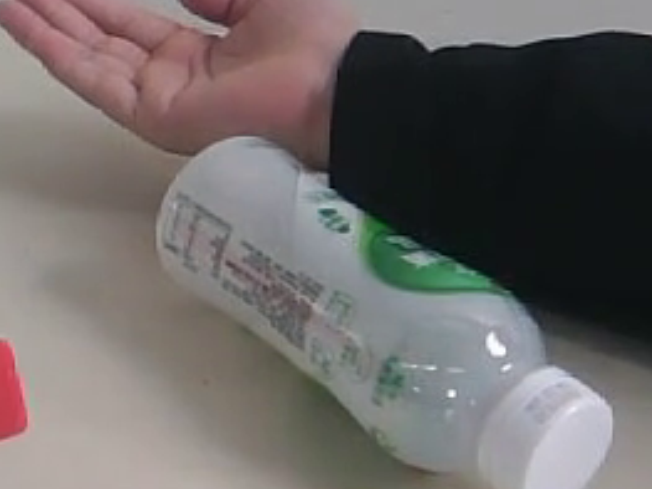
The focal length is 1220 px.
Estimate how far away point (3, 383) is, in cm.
36.6
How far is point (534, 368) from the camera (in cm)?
35.8
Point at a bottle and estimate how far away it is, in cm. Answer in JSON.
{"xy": [427, 351], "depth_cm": 35.6}
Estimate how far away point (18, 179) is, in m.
0.56
